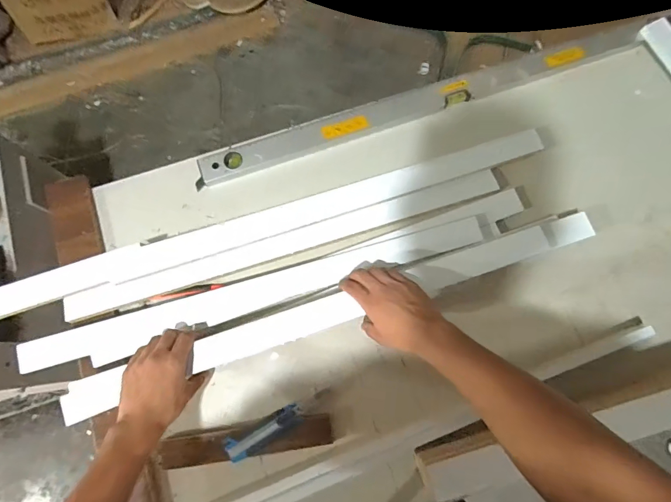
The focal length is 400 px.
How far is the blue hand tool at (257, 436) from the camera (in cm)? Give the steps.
Edge pixels: (227, 454), (300, 412)
Real span parallel to the image plane ≈ 13.0 cm
Span in the image = sqrt((300 - 227)^2 + (454 - 412)^2) = 84 px
Depth = focal length * real span / span in the image = 400 * 13.0 / 84 = 61.9 cm
